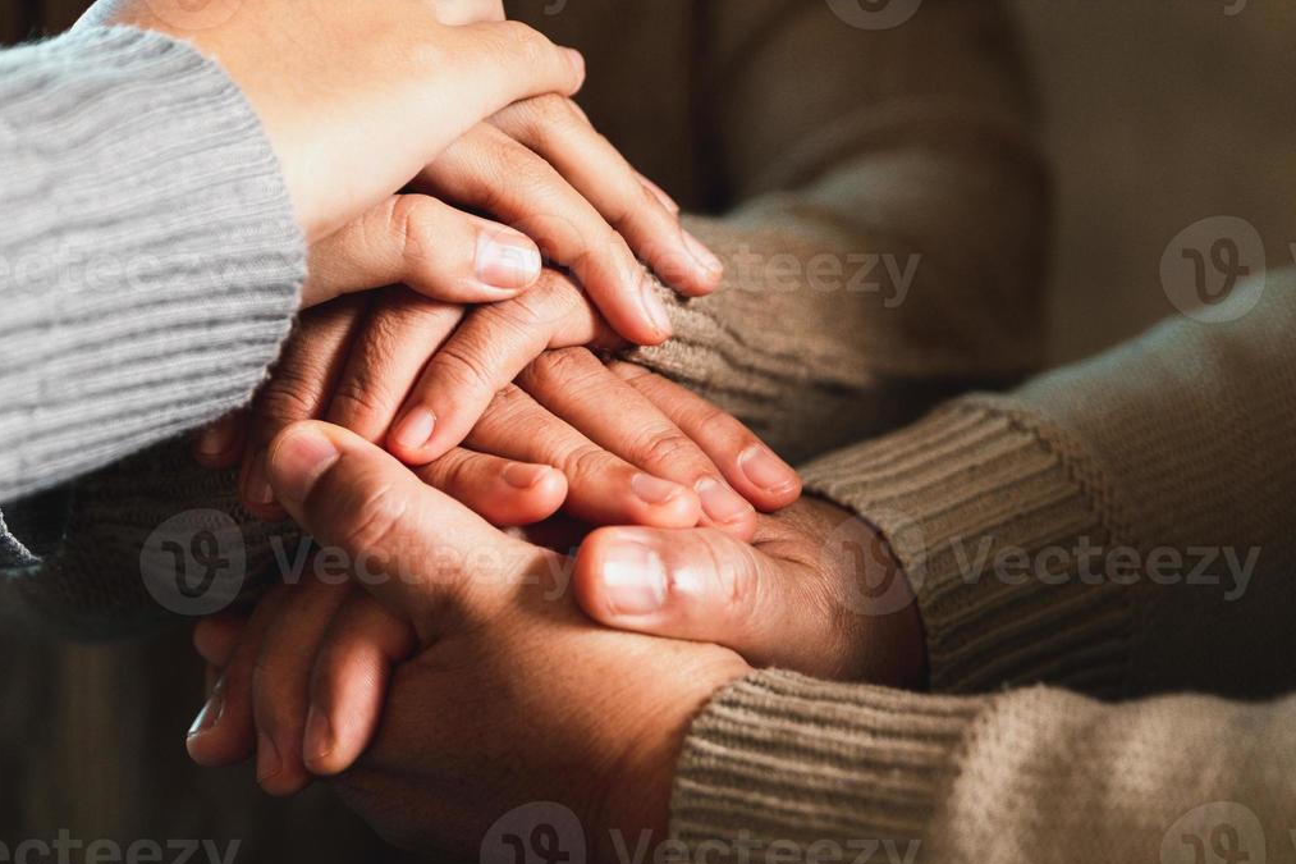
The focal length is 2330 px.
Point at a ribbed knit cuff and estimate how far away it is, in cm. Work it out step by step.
Position in the image: (993, 545)
Opposite edges: (902, 432), (1112, 693)
Apparent size = √((1112 − 902)² + (693 − 432)²) = 335 px
Real size ≈ 9.0 cm
Distance = focal length × real size ÷ apparent size = 2330 × 9.0 ÷ 335 = 62.6 cm
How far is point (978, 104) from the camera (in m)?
0.866
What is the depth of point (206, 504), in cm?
62.2
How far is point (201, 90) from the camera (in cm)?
55.4
